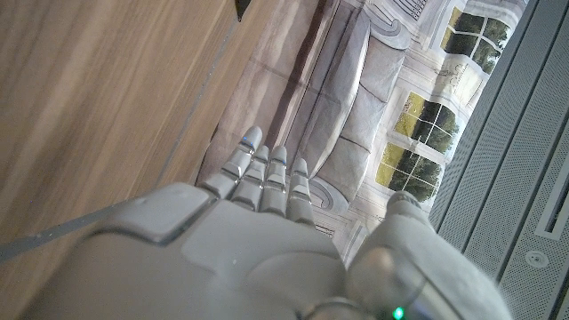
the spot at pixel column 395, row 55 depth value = 29 inches
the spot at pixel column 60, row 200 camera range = 8 inches
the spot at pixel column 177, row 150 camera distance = 17 inches
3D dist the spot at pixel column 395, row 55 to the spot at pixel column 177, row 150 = 31 inches
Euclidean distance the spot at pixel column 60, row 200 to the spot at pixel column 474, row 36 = 46 inches
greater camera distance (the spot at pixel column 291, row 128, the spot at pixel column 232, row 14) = the spot at pixel column 291, row 128
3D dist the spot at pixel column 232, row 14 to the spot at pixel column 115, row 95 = 11 inches
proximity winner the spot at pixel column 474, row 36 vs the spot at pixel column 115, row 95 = the spot at pixel column 115, row 95
